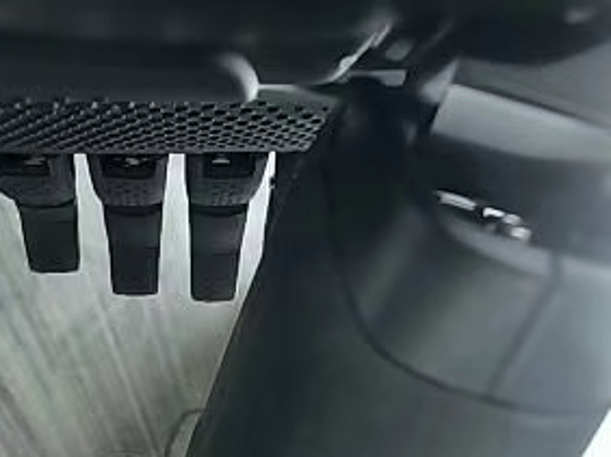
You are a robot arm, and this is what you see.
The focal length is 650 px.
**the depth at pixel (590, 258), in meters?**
0.057 meters

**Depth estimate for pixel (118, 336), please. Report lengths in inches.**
41.7 inches

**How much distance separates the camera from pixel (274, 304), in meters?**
0.061 meters

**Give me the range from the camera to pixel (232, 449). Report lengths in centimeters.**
6.4 centimeters

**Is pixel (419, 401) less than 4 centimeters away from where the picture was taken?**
No

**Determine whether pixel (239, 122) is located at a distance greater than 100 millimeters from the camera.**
No

